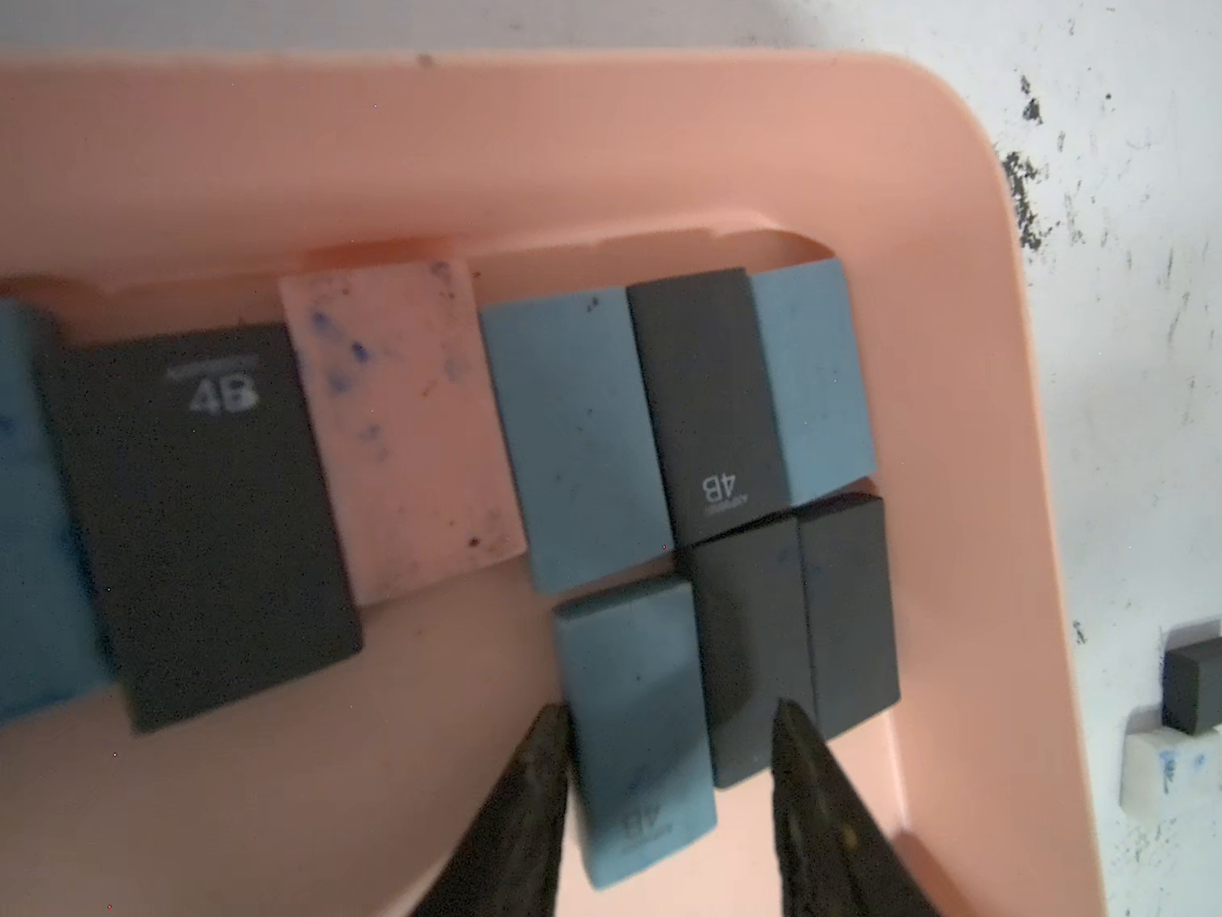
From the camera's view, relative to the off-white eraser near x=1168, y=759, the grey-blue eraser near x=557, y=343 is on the left.
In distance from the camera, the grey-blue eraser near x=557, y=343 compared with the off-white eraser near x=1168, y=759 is closer.
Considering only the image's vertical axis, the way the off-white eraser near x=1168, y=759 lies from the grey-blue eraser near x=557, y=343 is down.
